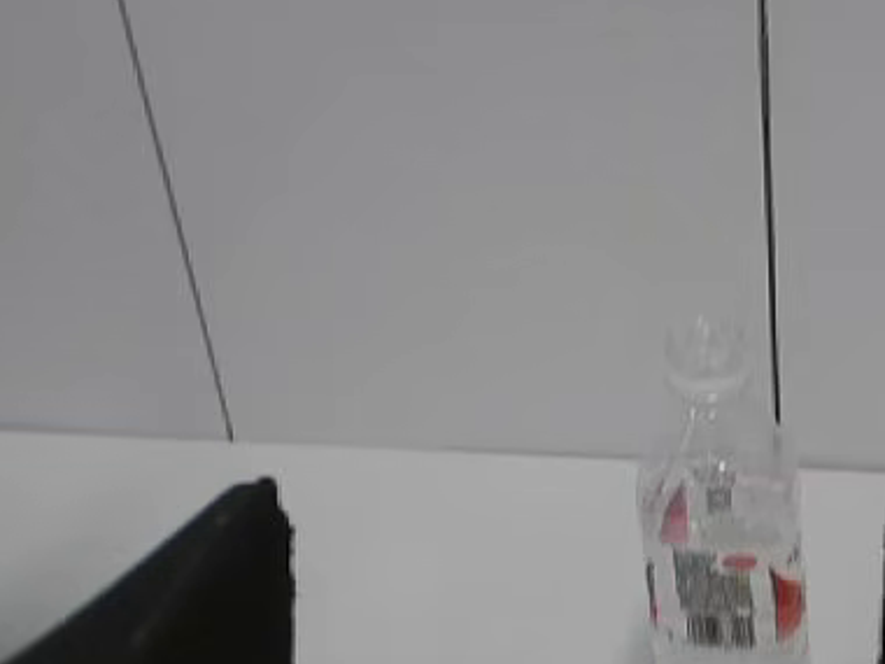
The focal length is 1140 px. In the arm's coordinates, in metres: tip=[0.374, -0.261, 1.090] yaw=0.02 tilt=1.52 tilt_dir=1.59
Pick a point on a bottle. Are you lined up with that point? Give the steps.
Bottle: pixel (727, 602)
Spot straight below the gripper: below the image
Error right in the image ≈ 0.052 m
Error up in the image ≈ 0.200 m
Image right, in the arm's axes = (cos(yaw), sin(yaw)) = (cos(0.02), sin(0.02)) = (1.000, 0.020)
Image up, in the arm's axes = (-sin(yaw), cos(yaw)) = (-0.020, 1.000)
Move = error right × image right + error up × image up = 0.052 × (1.000, 0.020) + 0.200 × (-0.020, 1.000) = (0.048, 0.201) m
Target = tip + move = (0.374, -0.261) + (0.048, 0.201) = (0.422, -0.060) m
Length of the move = √(0.048² + 0.201²) = 0.207 m
Lined up (within 0.02 m)? 0.207 ≥ 0.02, so no
